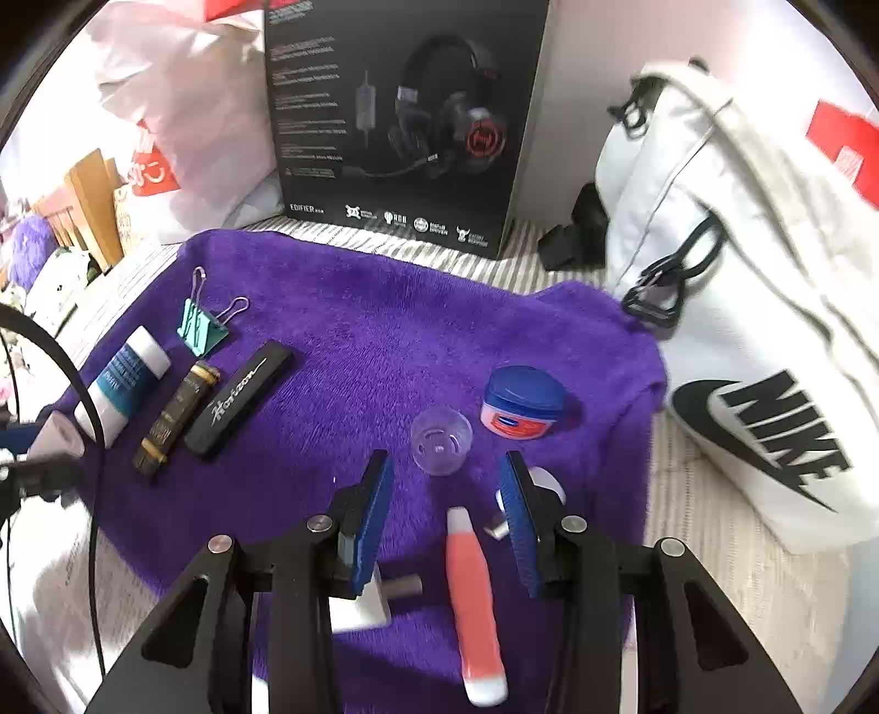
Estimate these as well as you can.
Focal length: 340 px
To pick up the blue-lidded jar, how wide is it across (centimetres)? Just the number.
3.5
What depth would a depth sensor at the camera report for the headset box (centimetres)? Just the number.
17.3
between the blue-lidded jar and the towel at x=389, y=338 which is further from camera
towel
